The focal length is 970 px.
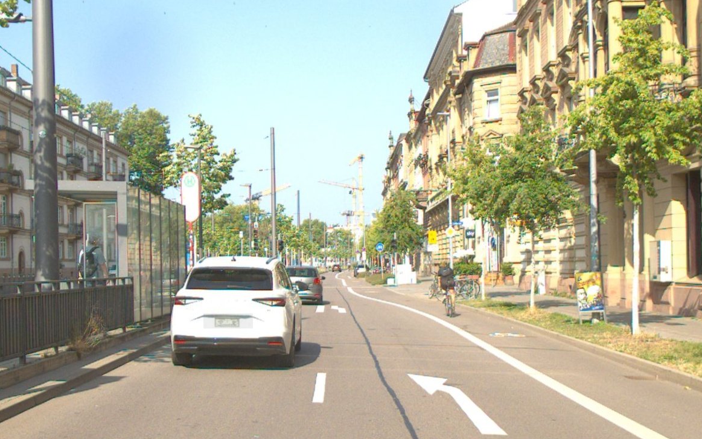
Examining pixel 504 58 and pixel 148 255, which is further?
pixel 504 58

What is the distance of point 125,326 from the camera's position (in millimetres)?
17274

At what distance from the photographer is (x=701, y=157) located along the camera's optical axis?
20.3 m

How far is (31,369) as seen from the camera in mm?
11580

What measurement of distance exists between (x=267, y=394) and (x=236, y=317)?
1.87 metres

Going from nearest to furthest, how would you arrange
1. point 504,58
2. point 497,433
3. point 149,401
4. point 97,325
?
point 497,433
point 149,401
point 97,325
point 504,58

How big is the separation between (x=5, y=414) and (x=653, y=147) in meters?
13.3

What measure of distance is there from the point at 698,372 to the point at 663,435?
4936mm

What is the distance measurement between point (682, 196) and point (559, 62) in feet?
45.8

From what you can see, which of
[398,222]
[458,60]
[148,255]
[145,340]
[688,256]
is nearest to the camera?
[145,340]

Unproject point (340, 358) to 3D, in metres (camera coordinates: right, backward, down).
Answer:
(-0.18, -15.85, 2.17)

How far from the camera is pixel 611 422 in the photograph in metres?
9.84

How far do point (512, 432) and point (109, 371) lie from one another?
21.9 feet

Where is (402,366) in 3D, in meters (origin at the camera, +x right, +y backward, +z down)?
(0.79, -14.95, 2.14)

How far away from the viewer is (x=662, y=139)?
1884cm

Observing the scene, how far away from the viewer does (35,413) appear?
9665mm

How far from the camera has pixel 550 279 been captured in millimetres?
41617

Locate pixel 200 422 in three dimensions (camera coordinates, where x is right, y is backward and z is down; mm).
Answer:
(-1467, -9357, 1885)

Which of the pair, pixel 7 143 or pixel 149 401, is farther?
pixel 7 143

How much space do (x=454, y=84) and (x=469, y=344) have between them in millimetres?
55215

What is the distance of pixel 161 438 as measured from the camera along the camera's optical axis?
8512 millimetres

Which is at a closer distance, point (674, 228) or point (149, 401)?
point (149, 401)

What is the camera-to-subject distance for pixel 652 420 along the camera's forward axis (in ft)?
33.1
